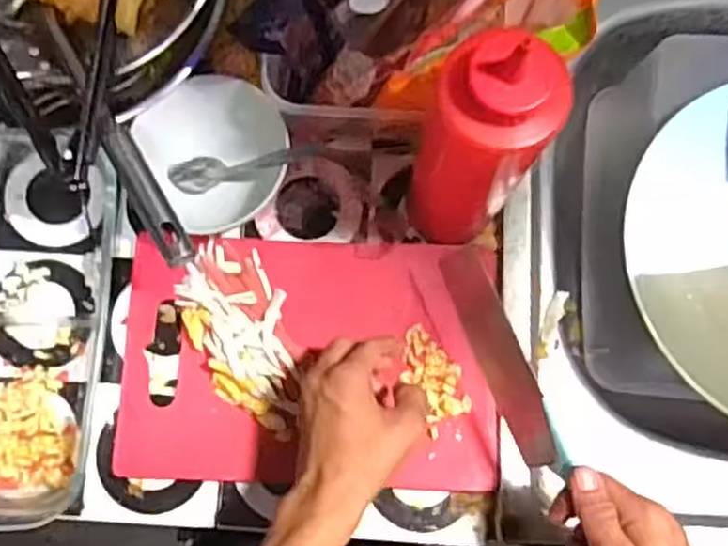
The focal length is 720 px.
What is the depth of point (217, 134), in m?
0.540
